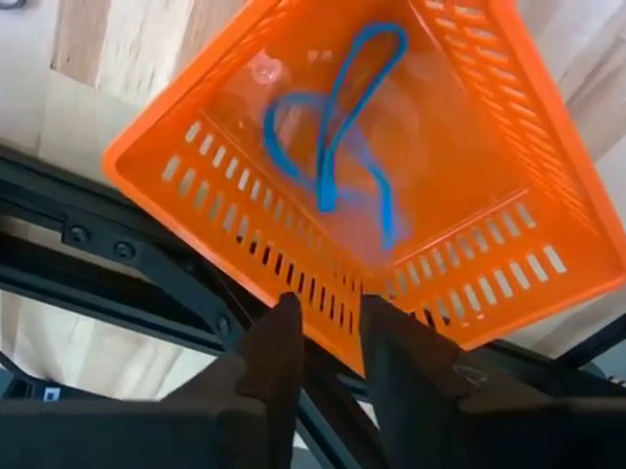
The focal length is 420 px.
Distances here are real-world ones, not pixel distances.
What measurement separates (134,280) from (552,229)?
203 mm

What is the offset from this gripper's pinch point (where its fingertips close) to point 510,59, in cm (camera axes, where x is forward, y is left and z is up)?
(0.3, -4.6, 6.6)

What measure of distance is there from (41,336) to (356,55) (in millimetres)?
263

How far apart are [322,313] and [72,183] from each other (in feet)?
0.41

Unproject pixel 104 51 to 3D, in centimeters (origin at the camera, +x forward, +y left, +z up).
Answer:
(15.8, 8.0, 7.0)

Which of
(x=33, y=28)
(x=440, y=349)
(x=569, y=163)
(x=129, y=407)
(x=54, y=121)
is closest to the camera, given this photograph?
(x=129, y=407)

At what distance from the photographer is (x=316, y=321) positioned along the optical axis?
0.18 m

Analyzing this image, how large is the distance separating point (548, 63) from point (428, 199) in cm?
7.1

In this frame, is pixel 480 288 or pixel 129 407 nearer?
pixel 129 407

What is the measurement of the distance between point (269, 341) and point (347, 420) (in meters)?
0.12

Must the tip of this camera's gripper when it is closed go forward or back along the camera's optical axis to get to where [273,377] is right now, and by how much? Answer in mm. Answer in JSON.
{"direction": "back", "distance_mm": 46}

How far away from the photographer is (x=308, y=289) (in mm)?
187

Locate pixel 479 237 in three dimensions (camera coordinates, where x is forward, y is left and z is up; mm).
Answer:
(203, -78, -2)

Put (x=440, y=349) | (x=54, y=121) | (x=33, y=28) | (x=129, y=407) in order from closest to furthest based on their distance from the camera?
(x=129, y=407)
(x=440, y=349)
(x=33, y=28)
(x=54, y=121)

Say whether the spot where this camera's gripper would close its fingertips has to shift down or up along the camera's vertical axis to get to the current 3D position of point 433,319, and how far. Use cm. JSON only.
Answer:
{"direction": "down", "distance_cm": 2.0}

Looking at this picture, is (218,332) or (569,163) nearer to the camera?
(569,163)

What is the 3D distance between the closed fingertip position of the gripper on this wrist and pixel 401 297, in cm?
11.4

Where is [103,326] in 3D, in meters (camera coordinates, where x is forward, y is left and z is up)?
(0.264, 0.135, -0.059)

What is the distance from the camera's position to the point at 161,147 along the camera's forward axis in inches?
5.72

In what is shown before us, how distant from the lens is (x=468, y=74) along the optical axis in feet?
0.52

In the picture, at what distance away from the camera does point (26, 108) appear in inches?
6.73

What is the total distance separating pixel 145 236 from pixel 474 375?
0.16 m

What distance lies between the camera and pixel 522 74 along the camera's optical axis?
112 mm

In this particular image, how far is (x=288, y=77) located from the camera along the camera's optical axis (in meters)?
0.17

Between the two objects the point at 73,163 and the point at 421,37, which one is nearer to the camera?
the point at 421,37

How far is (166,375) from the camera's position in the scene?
299mm

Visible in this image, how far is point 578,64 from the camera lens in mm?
166
